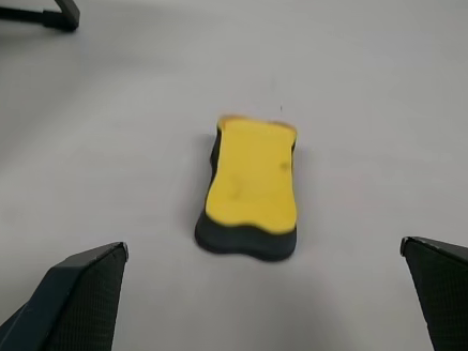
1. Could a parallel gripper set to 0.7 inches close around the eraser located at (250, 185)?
No
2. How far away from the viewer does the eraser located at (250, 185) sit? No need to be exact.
7 inches
